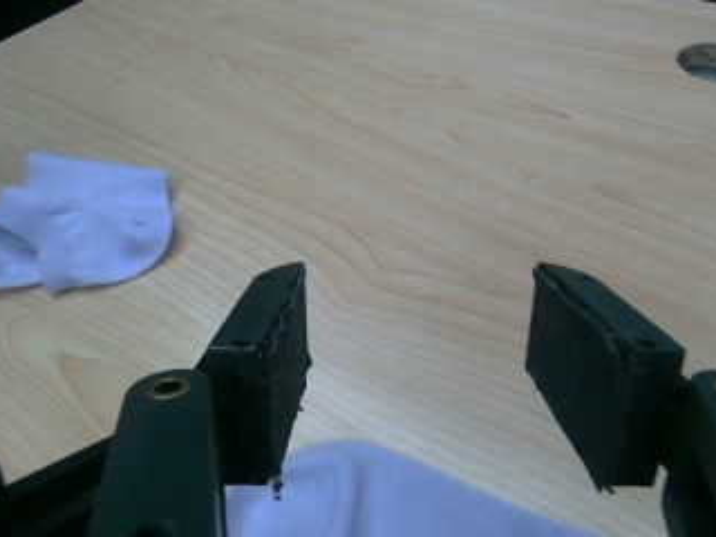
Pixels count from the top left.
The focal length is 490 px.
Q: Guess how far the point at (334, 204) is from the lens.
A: About 27.4 centimeters
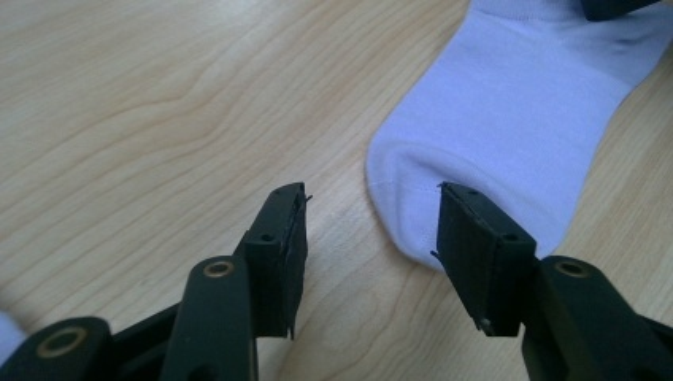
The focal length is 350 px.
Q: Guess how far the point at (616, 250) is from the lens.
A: About 13.1 centimeters
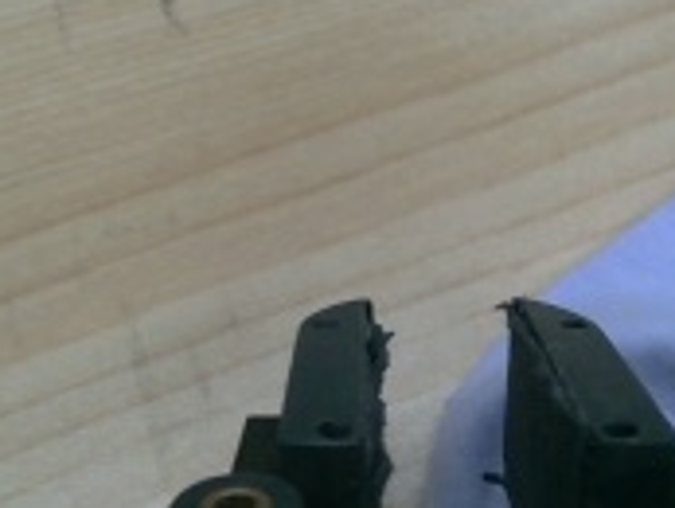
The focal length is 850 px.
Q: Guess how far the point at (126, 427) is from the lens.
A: About 13.1 centimeters
